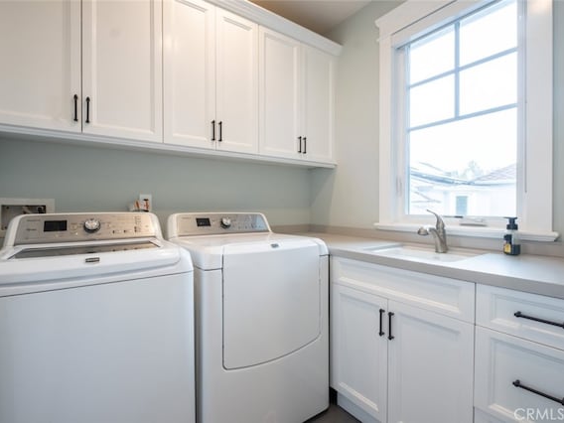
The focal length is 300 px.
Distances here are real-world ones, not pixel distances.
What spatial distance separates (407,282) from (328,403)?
88cm

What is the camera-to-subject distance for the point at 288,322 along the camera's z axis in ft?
4.79

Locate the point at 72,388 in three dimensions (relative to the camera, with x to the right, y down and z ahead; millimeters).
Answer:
(-683, 579, 938)

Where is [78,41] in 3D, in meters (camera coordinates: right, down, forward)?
(-0.94, -0.78, 1.32)

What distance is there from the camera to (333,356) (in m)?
1.68

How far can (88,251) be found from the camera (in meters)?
1.15

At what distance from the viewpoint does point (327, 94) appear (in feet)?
7.68

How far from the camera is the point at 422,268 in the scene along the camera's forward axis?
1.27 m

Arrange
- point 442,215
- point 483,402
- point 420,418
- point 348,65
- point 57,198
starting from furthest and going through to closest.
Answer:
1. point 348,65
2. point 442,215
3. point 57,198
4. point 420,418
5. point 483,402

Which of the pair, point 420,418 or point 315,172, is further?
point 315,172

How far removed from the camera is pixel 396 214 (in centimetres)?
209

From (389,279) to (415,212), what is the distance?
0.78 metres

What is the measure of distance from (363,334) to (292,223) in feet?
3.94

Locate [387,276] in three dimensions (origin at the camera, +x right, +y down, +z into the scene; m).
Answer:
(0.50, 0.31, 1.43)

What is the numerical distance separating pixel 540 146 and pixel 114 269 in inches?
74.9

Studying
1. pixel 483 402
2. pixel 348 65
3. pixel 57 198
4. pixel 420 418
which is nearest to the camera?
pixel 483 402

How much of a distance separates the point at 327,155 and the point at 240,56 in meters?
0.96

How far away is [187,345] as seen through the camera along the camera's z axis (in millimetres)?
1176

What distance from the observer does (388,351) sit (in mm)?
1415

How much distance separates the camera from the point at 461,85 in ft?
5.99

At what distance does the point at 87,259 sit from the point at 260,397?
0.97 m

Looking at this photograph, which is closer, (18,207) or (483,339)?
(483,339)

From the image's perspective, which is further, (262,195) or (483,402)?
(262,195)
